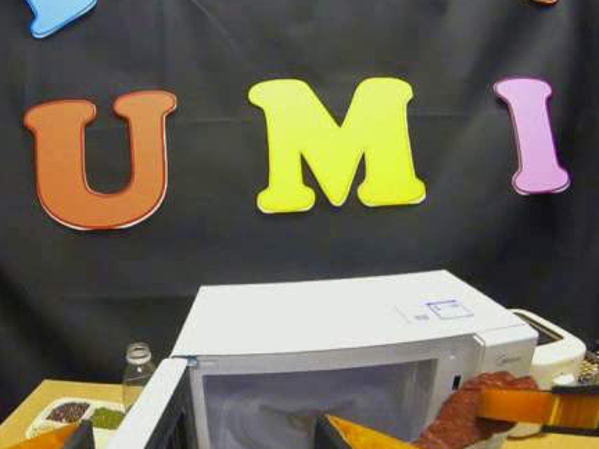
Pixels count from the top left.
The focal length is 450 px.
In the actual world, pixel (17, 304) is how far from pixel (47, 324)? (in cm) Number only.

7.9

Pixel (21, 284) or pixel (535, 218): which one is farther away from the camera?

pixel (535, 218)

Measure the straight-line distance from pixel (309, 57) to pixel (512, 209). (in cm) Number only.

55.0

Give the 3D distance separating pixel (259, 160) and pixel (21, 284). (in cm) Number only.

53.4

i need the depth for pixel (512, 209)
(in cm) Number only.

88.1

